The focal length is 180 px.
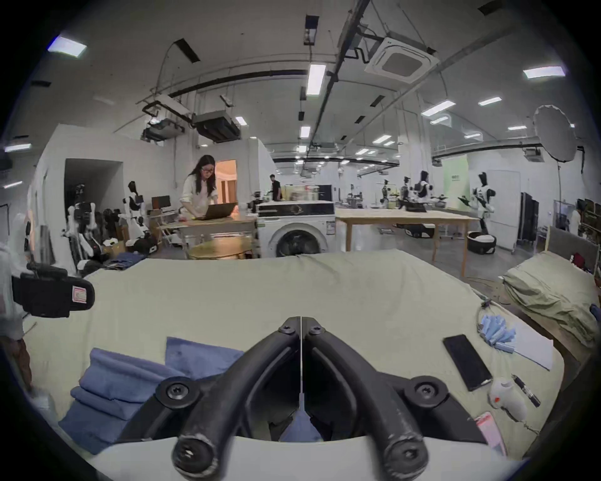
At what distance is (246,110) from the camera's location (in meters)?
6.443

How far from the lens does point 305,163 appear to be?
7792 millimetres

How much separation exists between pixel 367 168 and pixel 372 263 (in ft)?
26.012

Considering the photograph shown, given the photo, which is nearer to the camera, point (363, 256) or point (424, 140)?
point (363, 256)

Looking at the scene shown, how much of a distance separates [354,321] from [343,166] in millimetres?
8294

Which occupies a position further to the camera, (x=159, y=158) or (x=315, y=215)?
(x=159, y=158)

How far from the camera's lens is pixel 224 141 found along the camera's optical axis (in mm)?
5409

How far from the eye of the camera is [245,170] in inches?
225.92

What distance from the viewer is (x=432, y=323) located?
0.357m

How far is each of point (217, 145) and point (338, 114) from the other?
6026 mm

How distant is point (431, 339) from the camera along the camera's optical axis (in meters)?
0.306

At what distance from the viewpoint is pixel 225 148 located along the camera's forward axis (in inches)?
215.83

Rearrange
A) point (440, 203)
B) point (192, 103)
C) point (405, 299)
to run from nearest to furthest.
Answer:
point (405, 299), point (440, 203), point (192, 103)

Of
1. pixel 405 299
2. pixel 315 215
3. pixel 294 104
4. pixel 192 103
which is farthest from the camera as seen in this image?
pixel 294 104

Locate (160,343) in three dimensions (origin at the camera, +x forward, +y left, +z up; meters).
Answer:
(0.299, 0.346, -0.255)

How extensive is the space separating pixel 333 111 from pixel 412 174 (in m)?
4.997

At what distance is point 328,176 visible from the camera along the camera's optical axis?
305.60 inches

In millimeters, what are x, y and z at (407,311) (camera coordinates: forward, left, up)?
(425, -308, -204)

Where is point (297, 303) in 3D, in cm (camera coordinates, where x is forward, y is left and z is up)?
(51.6, 0.9, -19.0)

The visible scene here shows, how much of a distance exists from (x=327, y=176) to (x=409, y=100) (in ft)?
16.236

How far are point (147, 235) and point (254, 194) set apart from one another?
8.143ft

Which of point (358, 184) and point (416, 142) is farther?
point (358, 184)

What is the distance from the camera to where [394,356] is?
287 mm
